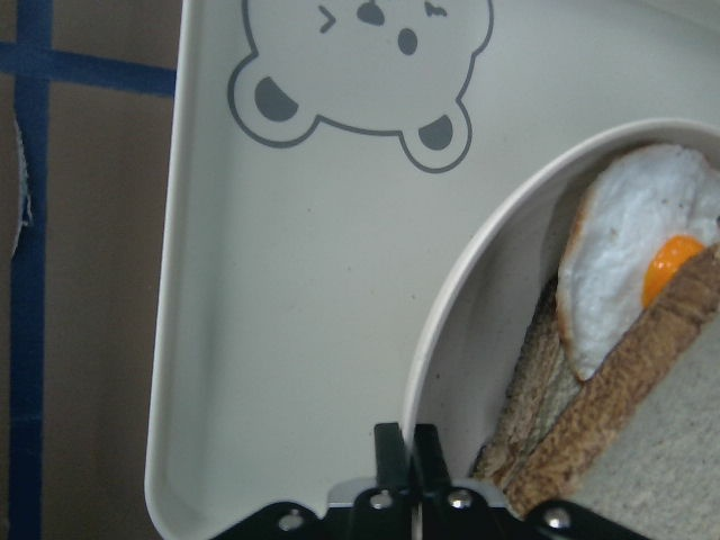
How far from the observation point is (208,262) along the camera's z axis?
0.194 metres

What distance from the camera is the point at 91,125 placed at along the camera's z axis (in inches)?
6.98

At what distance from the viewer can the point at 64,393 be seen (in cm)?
18.0

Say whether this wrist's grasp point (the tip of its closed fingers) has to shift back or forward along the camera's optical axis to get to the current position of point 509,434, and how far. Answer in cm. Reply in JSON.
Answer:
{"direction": "forward", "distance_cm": 2.6}

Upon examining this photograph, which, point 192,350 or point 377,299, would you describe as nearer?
point 192,350

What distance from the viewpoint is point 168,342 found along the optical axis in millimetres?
187

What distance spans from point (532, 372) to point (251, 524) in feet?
0.405

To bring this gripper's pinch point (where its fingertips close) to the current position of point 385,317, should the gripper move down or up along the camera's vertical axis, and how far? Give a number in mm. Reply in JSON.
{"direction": "up", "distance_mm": 38}

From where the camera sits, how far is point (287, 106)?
20.2cm

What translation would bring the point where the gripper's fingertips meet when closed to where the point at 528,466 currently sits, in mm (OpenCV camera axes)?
(42, 6, 11)

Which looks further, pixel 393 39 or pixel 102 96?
pixel 393 39

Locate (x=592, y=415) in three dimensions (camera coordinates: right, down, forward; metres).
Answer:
(0.075, 0.047, 0.170)

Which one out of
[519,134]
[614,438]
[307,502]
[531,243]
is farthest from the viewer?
[519,134]

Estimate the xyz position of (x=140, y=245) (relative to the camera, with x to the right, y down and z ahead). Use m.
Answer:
(-0.079, -0.009, 0.186)

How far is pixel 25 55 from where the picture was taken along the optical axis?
168 millimetres

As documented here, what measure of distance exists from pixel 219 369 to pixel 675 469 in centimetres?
16.2

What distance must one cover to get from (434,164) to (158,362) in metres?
0.137

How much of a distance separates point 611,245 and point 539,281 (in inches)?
1.10

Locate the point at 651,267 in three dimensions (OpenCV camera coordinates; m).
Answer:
(0.101, -0.002, 0.182)

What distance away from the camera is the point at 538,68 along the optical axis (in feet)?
0.792

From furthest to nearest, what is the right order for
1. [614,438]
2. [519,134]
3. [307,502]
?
[519,134]
[307,502]
[614,438]

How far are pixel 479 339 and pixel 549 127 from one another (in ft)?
0.385

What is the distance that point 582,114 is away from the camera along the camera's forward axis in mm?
252

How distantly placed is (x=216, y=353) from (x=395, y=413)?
0.082m

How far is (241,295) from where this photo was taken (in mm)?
199

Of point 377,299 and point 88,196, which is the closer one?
point 88,196

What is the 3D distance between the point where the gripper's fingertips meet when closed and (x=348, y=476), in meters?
0.069
